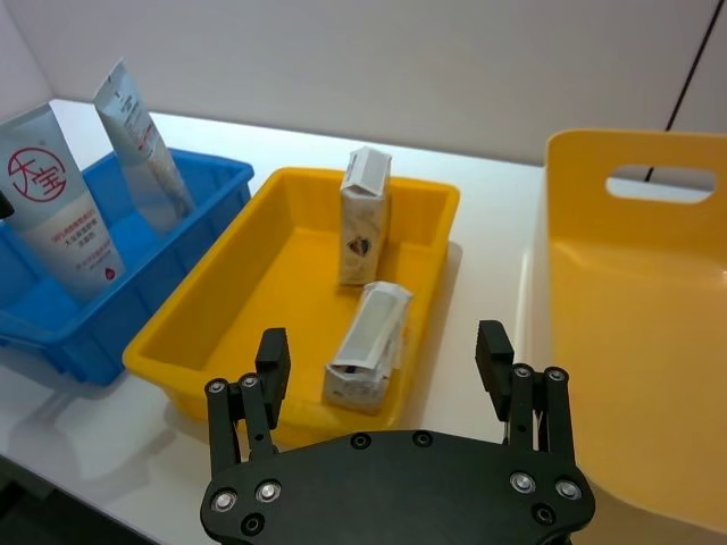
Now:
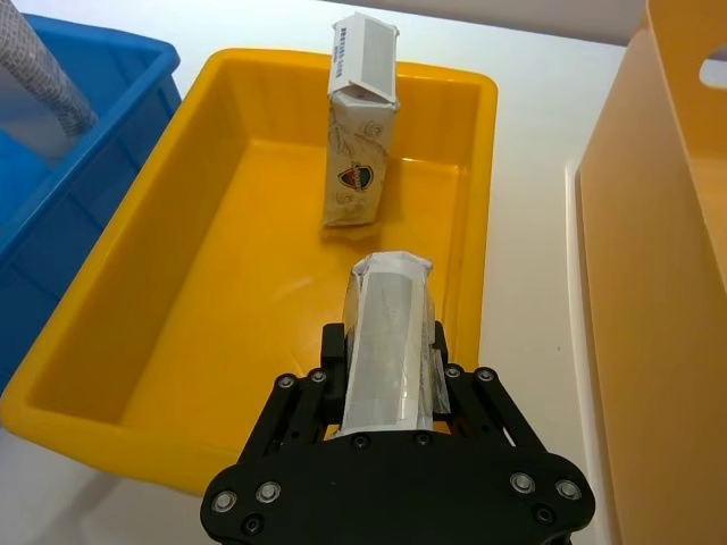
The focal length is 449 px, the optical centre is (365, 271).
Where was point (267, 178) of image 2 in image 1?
[303, 253]
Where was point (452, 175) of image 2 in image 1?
[432, 253]
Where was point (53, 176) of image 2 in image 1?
[168, 237]
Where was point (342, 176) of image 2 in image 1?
[350, 245]
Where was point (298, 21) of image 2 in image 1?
[339, 153]
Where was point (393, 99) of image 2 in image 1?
[380, 194]
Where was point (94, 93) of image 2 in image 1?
[195, 195]
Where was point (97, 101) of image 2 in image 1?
[196, 200]
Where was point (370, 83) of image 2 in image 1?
[366, 184]
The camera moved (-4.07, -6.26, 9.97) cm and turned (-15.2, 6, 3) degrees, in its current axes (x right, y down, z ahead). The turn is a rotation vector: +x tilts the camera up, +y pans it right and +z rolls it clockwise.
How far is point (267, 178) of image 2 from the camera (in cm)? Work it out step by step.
In image 1: (303, 253)
Lens distortion: small
Corrected for the turn = (303, 253) rotated by (15.2, -6, -3) degrees = (246, 133)
Parallax in y = 133 - 178 = -45 px
Pixels from centre = 133 - 271 = -138 px
Depth = (focal length * move down - pixels from centre * move ahead) / parallax = (449 * (-6.26) - (-138) * 9.97) / (-45) = (-2810.74 - (-1375.86)) / (-45) = -1434.88 / (-45) = 31.9 cm
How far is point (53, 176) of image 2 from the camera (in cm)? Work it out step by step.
In image 1: (168, 237)
Lens distortion: small
Corrected for the turn = (168, 237) rotated by (15.2, -6, -3) degrees = (90, 119)
Parallax in y = 119 - 176 = -57 px
Pixels from centre = 119 - 271 = -152 px
Depth = (focal length * move down - pixels from centre * move ahead) / parallax = (449 * (-6.26) - (-152) * 9.97) / (-57) = (-2810.74 - (-1515.44)) / (-57) = -1295.3 / (-57) = 22.7 cm
